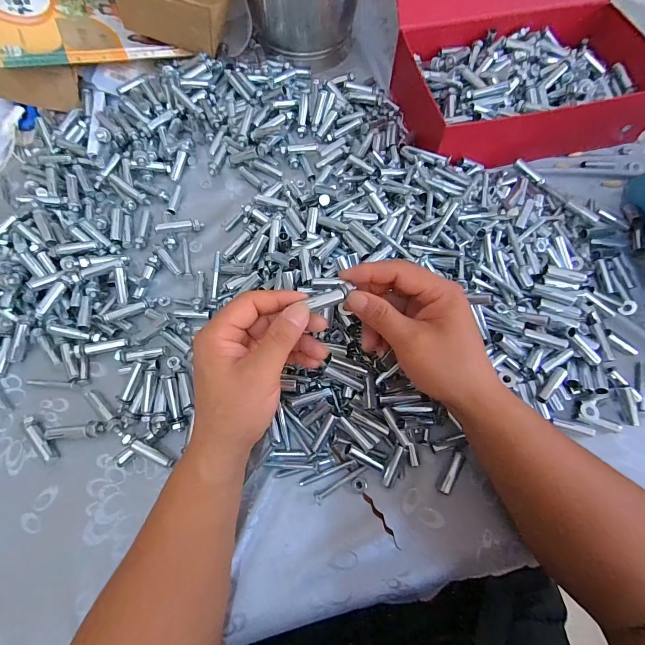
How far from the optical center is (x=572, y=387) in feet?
1.098

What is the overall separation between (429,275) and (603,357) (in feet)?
0.767

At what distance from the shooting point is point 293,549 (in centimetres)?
29.8

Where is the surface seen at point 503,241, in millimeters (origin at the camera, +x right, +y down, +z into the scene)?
(196, -88, 372)

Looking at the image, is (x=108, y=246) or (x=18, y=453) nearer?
(x=18, y=453)

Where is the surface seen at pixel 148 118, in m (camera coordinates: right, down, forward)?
(-0.237, -0.278, 0.468)

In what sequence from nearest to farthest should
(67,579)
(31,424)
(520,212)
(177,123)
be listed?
(67,579)
(31,424)
(520,212)
(177,123)

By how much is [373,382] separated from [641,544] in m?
0.217

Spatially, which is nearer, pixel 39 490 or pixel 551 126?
pixel 39 490

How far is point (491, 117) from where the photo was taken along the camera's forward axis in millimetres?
408

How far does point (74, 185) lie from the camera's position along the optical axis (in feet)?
1.405

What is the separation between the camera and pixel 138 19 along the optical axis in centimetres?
46.1

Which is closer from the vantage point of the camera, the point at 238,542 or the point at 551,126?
the point at 238,542

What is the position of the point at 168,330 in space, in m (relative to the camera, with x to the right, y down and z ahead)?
(-0.164, 0.009, 0.366)

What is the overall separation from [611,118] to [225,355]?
549 millimetres

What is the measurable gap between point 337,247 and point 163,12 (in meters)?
0.404

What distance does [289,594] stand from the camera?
0.287 m

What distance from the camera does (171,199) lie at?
43.4cm

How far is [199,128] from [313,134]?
0.520ft

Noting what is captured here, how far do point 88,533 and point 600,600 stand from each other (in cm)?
42.3

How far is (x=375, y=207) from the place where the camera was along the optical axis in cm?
36.8

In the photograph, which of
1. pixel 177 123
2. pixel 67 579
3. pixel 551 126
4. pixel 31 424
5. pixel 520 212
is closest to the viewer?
pixel 67 579

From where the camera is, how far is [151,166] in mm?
436
